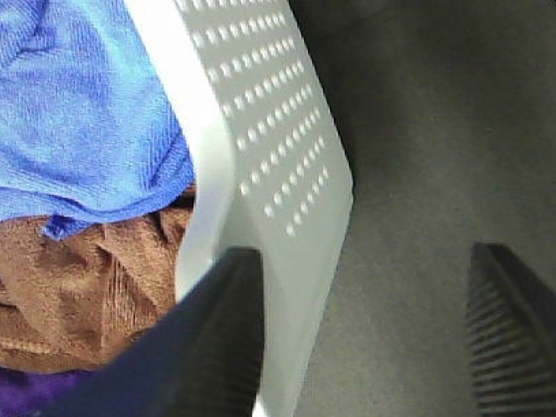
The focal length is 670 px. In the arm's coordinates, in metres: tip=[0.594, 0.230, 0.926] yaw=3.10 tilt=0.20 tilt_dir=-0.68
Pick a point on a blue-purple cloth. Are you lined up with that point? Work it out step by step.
Blue-purple cloth: at (17, 394)
Spot straight below the gripper: (421, 88)
Error right in the picture: about -0.167 m
Error up in the picture: about -0.132 m
Picture right, in the arm's axes = (cos(yaw), sin(yaw)) = (cos(3.10), sin(3.10)) = (-0.999, 0.042)
Picture up, in the arm's axes = (-sin(yaw), cos(yaw)) = (-0.042, -0.999)
Move = error right * picture right + error up * picture up = -0.167 * (-0.999, 0.042) + (-0.132) * (-0.042, -0.999) = (0.172, 0.125) m
Goal = tip + move = (0.594, 0.230) + (0.172, 0.125) = (0.766, 0.355) m
Distance to move = sqrt(0.172^2 + 0.125^2) = 0.213 m
Lined up (within 0.02 m)? 0.213 >= 0.02, so no
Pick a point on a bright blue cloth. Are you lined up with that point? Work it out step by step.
Bright blue cloth: at (53, 121)
Spot straight below the gripper: (421, 88)
Error right in the picture: about -0.141 m
Error up in the picture: about -0.009 m
Picture right, in the arm's axes = (cos(yaw), sin(yaw)) = (cos(3.10), sin(3.10)) = (-0.999, 0.042)
Picture up, in the arm's axes = (-sin(yaw), cos(yaw)) = (-0.042, -0.999)
Move = error right * picture right + error up * picture up = -0.141 * (-0.999, 0.042) + (-0.009) * (-0.042, -0.999) = (0.141, 0.003) m
Goal = tip + move = (0.594, 0.230) + (0.141, 0.003) = (0.735, 0.233) m
Distance to move = sqrt(0.141^2 + 0.003^2) = 0.141 m
Lined up (within 0.02 m)? 0.141 >= 0.02, so no
